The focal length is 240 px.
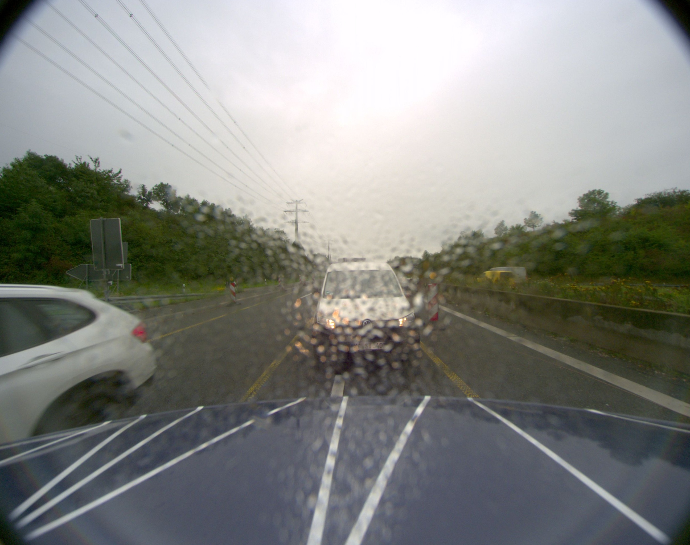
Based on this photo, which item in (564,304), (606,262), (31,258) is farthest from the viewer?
(606,262)

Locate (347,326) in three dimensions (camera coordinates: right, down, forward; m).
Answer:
(0.01, 0.77, 3.63)

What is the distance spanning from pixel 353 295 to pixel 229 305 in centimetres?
904

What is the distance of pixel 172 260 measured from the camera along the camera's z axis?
29305 mm

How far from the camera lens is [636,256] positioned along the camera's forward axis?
36.8m

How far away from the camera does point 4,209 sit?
24452mm

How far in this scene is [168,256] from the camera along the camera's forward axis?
28603 millimetres

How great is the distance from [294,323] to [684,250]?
2257 inches

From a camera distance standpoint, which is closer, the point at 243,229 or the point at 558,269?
the point at 558,269

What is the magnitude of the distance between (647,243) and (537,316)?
5178cm

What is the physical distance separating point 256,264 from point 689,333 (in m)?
44.8

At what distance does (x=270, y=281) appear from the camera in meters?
44.4

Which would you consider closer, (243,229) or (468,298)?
(468,298)

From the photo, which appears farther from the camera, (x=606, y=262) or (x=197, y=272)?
(x=606, y=262)

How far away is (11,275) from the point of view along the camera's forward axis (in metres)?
19.5

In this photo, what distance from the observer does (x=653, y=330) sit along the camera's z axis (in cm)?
370

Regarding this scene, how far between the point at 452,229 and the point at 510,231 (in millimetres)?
78106

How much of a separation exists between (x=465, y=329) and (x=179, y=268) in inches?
1291

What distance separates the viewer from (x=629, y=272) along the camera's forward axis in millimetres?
36970

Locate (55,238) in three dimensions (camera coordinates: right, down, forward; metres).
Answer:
(-27.28, -3.47, 22.71)

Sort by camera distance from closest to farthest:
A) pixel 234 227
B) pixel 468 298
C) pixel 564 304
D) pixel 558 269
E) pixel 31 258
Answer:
pixel 564 304, pixel 468 298, pixel 31 258, pixel 558 269, pixel 234 227

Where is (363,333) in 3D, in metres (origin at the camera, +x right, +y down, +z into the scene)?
(0.24, 0.83, 3.43)

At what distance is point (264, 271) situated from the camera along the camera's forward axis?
44.3 meters
